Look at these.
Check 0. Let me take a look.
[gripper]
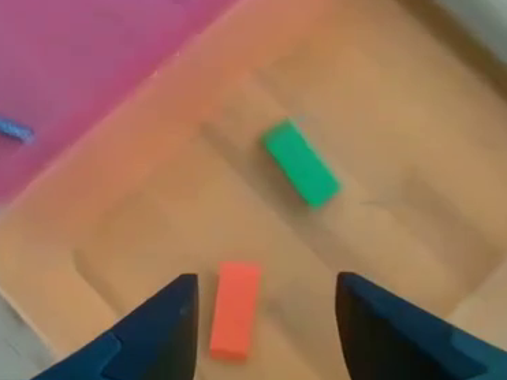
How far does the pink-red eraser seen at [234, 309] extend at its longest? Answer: Around 5.3 cm.
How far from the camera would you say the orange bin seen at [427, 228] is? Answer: Around 23.9 cm.
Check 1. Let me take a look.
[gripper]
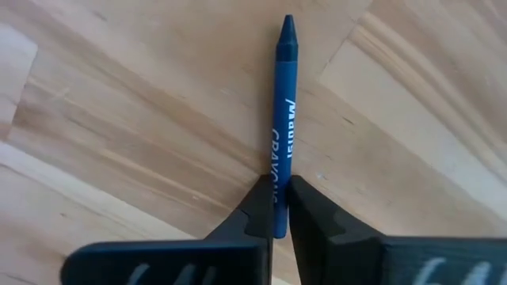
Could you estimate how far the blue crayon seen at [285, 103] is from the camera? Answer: Around 8.6 cm.
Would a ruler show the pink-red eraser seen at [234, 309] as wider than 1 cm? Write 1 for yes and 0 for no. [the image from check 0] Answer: 1
